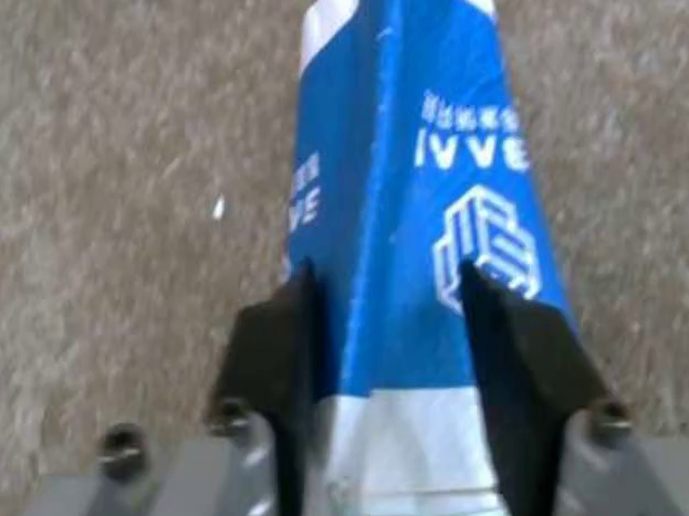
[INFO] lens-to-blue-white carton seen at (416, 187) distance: 141 millimetres.
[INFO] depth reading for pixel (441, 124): 148 millimetres.
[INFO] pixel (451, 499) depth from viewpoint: 127 millimetres.
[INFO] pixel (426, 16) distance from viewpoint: 151 millimetres.
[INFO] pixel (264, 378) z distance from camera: 92 millimetres.
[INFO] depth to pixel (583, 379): 90 millimetres.
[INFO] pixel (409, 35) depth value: 146 millimetres.
